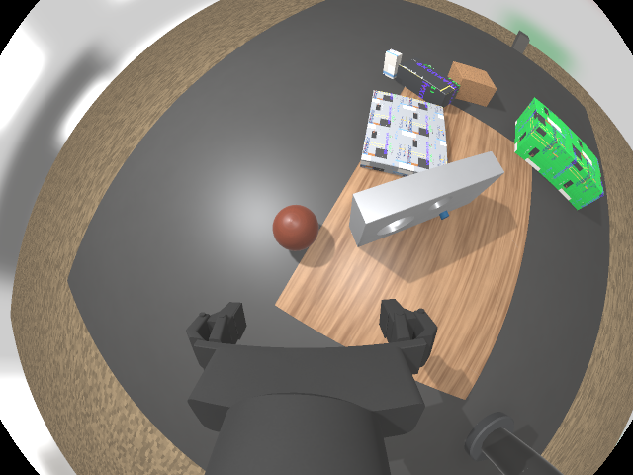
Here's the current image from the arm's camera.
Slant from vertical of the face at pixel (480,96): 0 degrees
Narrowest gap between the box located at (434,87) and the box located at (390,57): 8 millimetres
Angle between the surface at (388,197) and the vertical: 90 degrees
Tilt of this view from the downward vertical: 16 degrees
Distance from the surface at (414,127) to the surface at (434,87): 108 millimetres
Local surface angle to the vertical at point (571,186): 0 degrees
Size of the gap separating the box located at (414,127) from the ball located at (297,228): 105 millimetres
